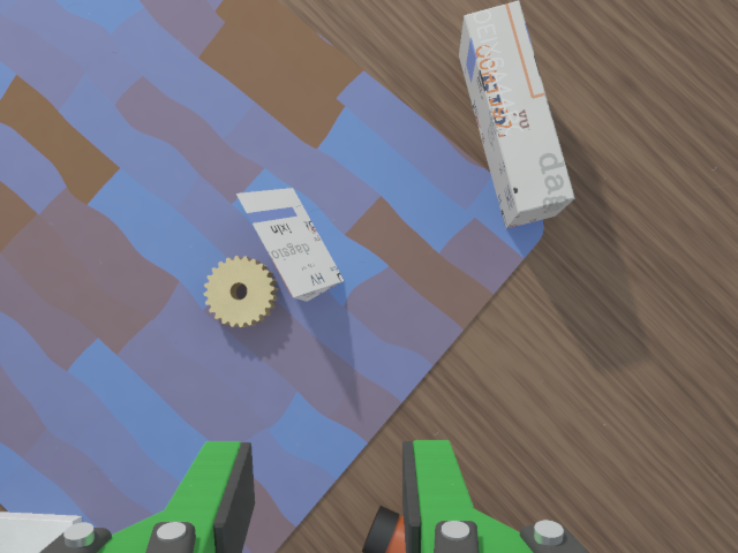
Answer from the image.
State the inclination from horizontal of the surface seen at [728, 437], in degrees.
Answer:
0 degrees
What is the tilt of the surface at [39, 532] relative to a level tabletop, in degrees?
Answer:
0 degrees
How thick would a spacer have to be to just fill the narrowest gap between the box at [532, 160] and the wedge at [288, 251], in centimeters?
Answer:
11.4 cm
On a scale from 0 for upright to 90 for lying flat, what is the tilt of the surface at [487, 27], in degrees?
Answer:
90 degrees
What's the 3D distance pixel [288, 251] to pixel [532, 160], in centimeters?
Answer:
15.9 cm
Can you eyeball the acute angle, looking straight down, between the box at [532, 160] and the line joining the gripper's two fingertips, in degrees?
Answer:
76 degrees
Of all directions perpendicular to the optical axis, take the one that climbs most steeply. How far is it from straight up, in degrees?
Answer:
84 degrees
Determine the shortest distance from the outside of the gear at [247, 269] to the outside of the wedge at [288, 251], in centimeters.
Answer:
1.1 cm
